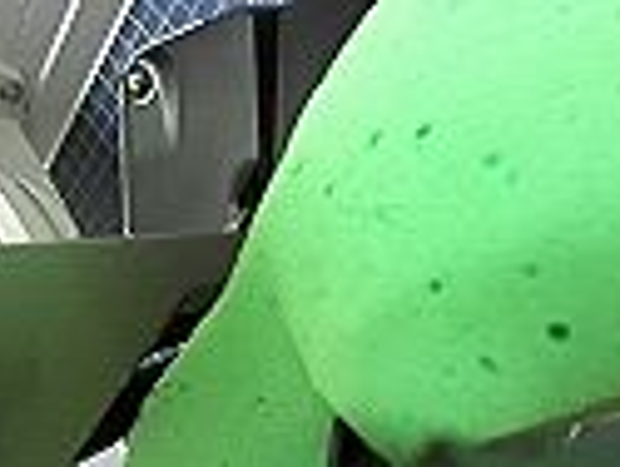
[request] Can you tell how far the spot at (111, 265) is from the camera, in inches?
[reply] 5.5
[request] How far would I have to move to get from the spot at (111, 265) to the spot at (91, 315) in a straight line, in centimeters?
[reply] 1.7
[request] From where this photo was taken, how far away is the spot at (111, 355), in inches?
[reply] 5.3
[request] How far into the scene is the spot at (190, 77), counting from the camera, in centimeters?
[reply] 53.9
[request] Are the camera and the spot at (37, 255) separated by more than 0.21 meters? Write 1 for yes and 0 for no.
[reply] 0
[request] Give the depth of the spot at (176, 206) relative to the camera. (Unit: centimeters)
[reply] 55.0
